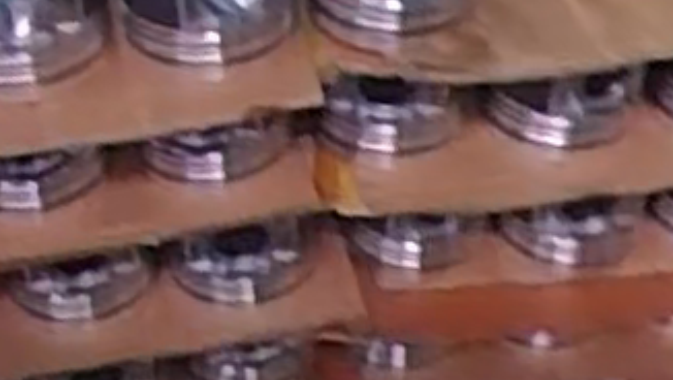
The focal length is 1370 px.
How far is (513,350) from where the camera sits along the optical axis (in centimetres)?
108.9

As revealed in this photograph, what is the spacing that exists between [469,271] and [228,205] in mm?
207

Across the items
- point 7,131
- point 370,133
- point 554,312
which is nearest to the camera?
point 7,131

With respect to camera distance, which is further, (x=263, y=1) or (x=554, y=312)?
(x=554, y=312)

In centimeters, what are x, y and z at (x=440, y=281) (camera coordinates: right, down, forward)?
(7.8, 6.9, 103.5)

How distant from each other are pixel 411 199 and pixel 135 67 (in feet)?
0.702

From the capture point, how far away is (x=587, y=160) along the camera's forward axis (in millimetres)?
957

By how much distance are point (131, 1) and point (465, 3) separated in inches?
8.19

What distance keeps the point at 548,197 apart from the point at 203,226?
0.240 m

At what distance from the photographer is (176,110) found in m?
0.840

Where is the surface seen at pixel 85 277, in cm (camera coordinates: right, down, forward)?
(-17.4, 6.1, 94.6)

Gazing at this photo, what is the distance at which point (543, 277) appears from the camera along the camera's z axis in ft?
3.430

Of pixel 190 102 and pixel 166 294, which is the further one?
pixel 166 294

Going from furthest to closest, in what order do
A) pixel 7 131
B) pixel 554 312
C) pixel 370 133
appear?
pixel 554 312 → pixel 370 133 → pixel 7 131

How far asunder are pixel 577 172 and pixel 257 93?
25.4cm

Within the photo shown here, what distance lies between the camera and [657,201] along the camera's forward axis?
1.029 metres

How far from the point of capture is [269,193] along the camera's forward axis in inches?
36.80

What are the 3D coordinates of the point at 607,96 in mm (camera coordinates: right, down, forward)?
(188, -65, 950)

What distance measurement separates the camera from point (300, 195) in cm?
93.6

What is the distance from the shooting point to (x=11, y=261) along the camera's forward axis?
2.956 ft

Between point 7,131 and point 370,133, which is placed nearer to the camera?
point 7,131

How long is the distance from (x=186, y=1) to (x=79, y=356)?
293mm

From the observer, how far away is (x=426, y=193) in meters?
0.943
